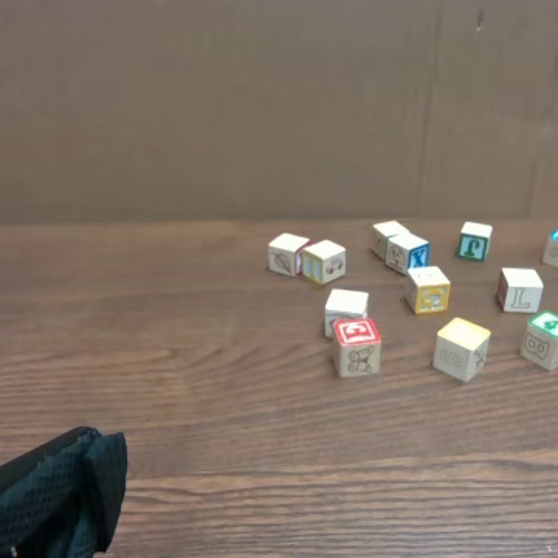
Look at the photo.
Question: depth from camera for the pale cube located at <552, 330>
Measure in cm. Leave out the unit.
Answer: 37.8

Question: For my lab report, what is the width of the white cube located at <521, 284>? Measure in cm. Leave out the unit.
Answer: 3.7

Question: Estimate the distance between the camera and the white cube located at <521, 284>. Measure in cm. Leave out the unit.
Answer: 44.1

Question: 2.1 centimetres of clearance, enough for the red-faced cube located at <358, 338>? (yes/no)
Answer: no

